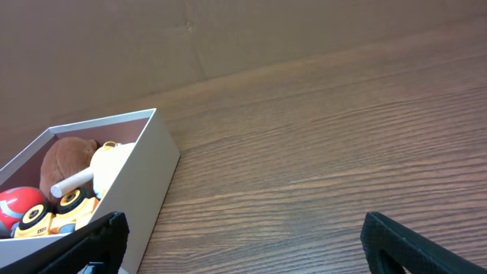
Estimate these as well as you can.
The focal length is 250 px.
How far away along the pointing direction is the brown plush seen at 68,156 from the gripper fingertips? Give it in centimetres. No need to be exact. Return JSON.
Answer:
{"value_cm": 21}
Lateral offset direction of the brown plush seen at 68,156 relative to the TCP: left or right? Return JSON.
Answer:
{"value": "left"}
